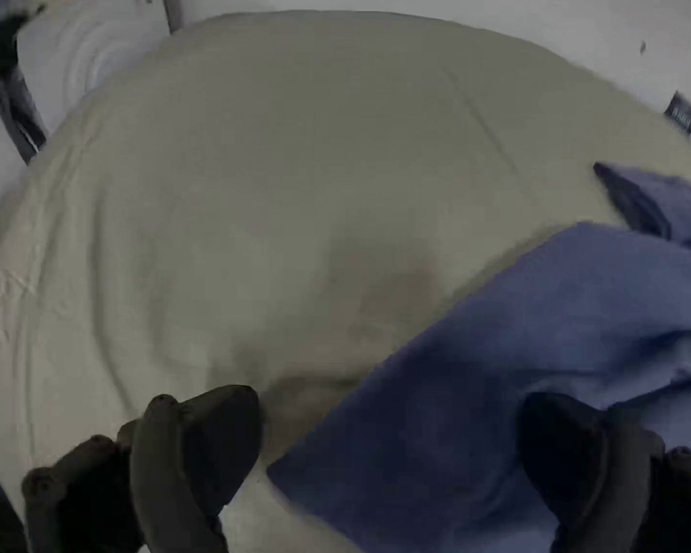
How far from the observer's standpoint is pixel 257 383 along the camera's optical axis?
9.7cm

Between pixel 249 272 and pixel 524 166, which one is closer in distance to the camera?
pixel 249 272

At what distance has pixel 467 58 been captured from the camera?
236 millimetres

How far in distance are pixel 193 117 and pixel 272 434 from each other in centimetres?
22.2

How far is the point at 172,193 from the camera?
14.0 cm

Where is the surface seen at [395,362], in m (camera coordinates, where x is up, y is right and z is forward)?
(-0.031, 0.017, 0.095)

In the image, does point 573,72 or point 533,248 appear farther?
point 573,72

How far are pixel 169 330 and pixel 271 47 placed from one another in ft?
1.057

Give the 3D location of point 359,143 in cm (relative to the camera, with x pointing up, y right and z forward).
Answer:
(7.7, 0.6, 14.8)

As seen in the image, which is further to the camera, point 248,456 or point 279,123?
point 279,123

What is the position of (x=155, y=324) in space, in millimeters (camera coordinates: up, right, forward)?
(-22, -89, 109)

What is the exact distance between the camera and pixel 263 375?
0.098 meters

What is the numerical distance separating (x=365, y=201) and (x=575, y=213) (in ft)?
0.422

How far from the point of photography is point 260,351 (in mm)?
102

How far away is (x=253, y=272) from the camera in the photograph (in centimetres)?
11.6

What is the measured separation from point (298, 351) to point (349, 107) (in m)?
0.161

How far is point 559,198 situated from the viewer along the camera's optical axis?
129 mm

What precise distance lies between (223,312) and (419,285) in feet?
0.270

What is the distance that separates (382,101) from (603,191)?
0.180 m

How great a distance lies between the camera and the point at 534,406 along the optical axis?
0.074m

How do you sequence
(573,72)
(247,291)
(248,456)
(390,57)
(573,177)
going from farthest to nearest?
(573,72) → (390,57) → (573,177) → (247,291) → (248,456)

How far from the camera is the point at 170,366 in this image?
0.101m

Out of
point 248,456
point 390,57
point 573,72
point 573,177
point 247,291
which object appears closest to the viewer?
point 248,456
